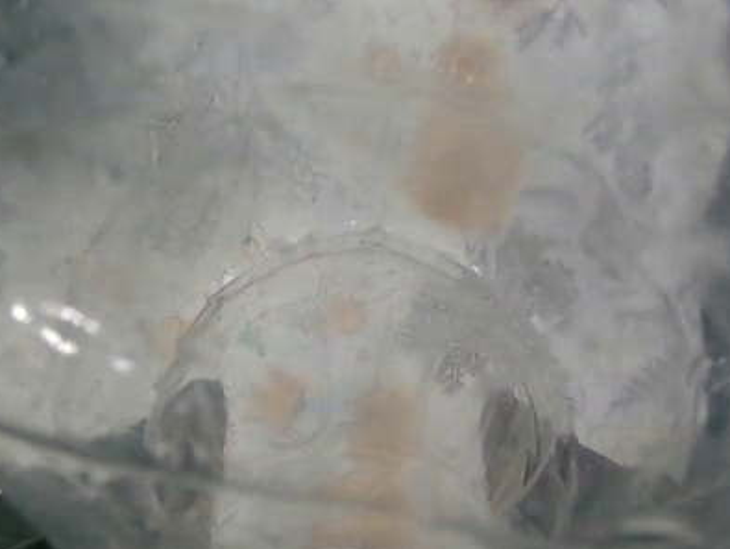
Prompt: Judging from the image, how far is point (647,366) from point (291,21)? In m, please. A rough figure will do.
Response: Approx. 0.19m.

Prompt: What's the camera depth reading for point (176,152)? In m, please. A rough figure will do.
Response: Approx. 0.28m.

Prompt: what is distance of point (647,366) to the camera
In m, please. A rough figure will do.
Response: Approx. 0.27m.

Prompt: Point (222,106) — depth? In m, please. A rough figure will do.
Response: Approx. 0.29m.

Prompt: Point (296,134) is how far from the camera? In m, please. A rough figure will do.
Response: Approx. 0.28m.

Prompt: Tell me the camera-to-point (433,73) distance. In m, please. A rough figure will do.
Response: Approx. 0.29m.

